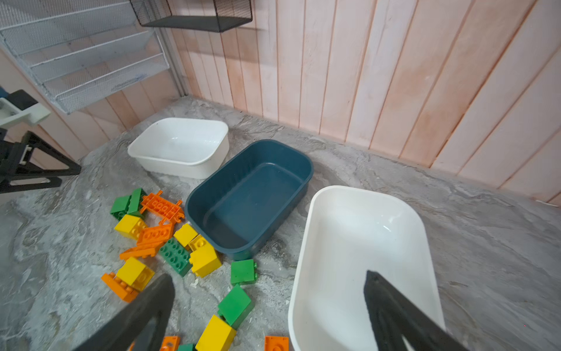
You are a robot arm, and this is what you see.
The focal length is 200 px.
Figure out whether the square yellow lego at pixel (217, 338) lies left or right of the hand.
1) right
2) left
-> 2) left
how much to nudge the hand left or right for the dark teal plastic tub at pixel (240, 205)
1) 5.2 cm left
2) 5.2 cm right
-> 1) 5.2 cm left
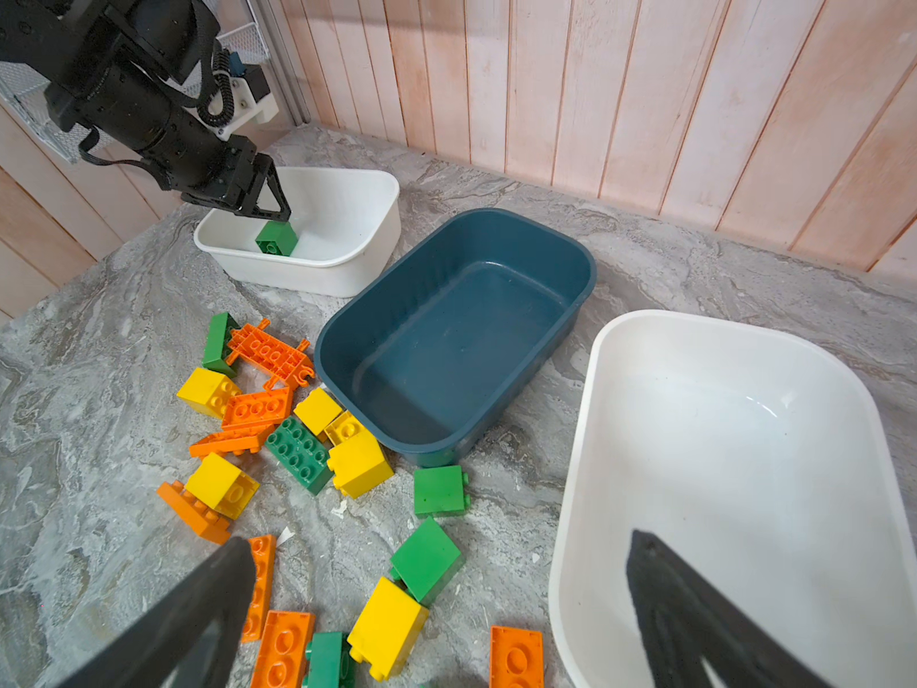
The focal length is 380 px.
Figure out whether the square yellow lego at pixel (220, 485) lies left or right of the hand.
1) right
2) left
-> 2) left
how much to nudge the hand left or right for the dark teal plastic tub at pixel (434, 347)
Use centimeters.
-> 0.2 cm right
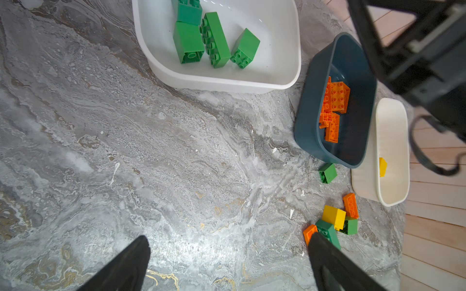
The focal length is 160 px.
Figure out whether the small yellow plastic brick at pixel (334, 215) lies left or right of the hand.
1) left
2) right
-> 2) right
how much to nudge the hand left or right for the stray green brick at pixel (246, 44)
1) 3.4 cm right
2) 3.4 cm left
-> 1) 3.4 cm right
